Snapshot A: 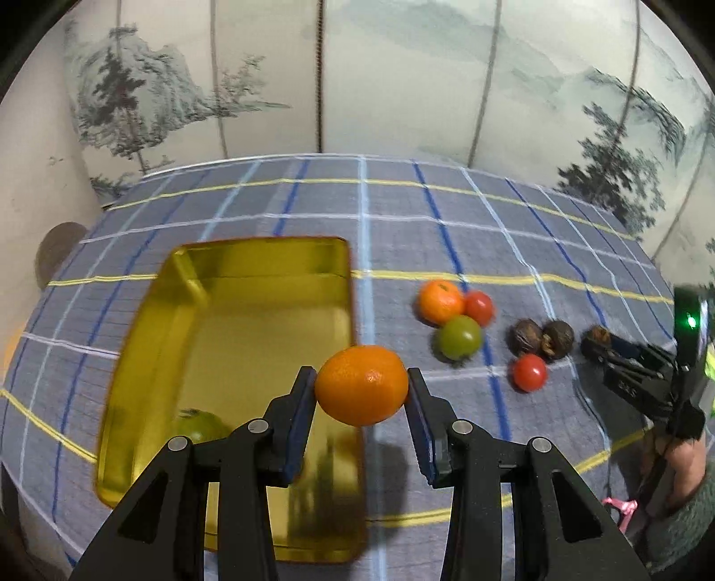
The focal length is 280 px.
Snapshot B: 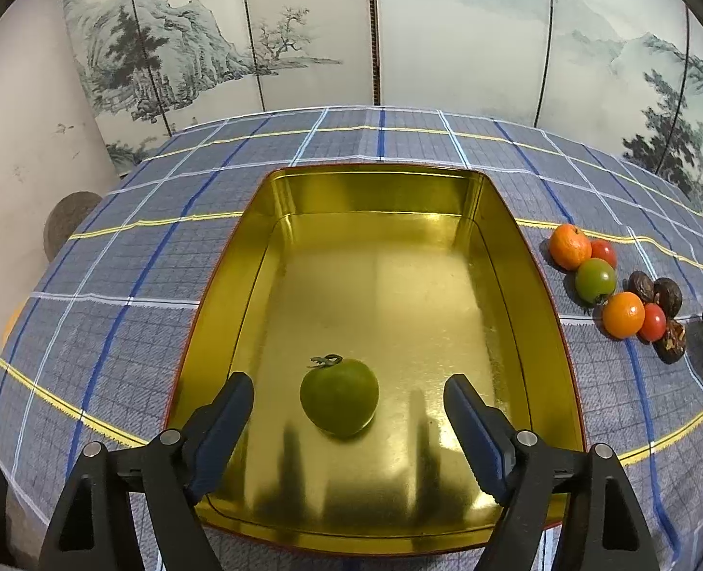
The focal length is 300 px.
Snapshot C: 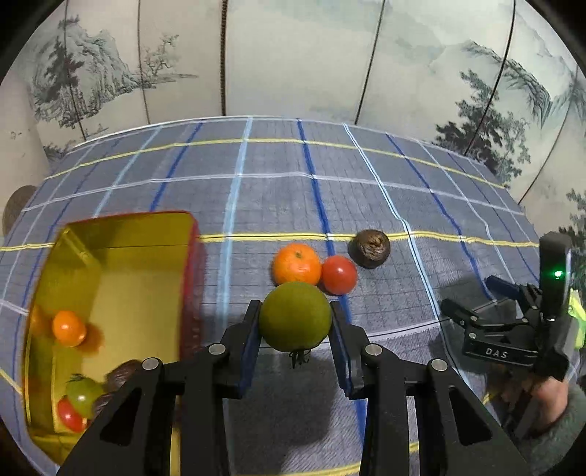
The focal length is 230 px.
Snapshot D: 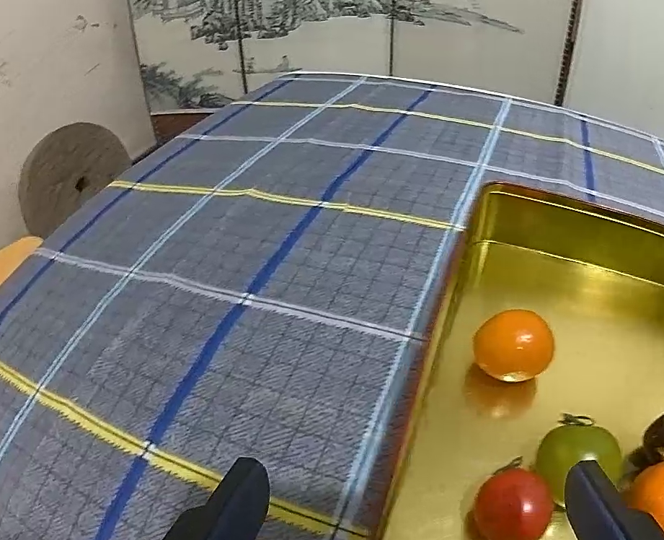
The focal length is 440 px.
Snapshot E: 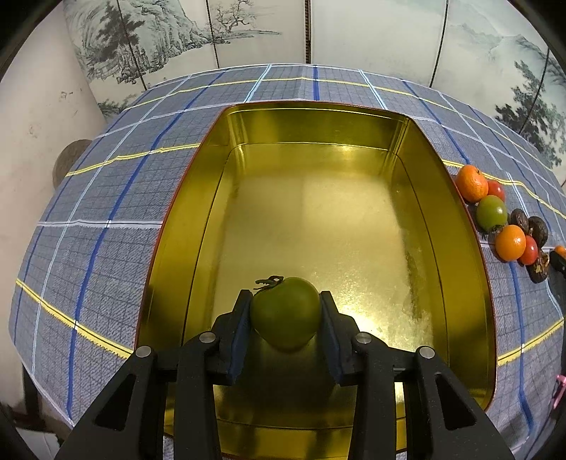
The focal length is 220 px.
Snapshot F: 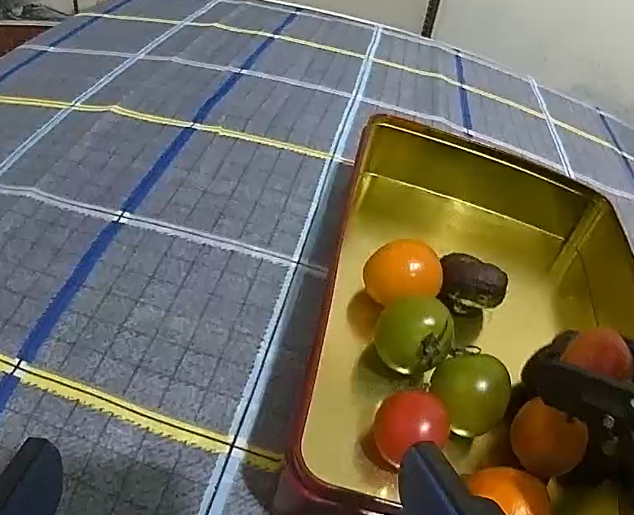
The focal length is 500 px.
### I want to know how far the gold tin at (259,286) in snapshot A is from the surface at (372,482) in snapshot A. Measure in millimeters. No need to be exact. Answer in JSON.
{"answer_mm": 198}

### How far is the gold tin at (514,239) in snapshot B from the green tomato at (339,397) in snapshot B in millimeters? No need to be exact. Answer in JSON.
{"answer_mm": 138}

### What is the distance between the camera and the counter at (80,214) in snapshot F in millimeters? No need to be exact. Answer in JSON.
{"answer_mm": 263}

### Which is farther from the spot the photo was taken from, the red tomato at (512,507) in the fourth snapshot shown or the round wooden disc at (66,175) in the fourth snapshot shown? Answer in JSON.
{"answer": "round wooden disc"}

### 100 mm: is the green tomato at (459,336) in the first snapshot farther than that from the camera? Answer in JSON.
{"answer": true}

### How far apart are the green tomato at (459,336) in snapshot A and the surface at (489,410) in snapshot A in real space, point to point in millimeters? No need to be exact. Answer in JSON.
{"answer_mm": 66}

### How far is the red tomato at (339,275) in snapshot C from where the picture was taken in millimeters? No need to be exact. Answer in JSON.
{"answer_mm": 176}

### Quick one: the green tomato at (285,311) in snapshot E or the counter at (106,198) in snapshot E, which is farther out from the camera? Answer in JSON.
{"answer": "counter"}

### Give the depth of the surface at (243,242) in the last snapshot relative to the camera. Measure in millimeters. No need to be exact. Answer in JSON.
{"answer_mm": 270}

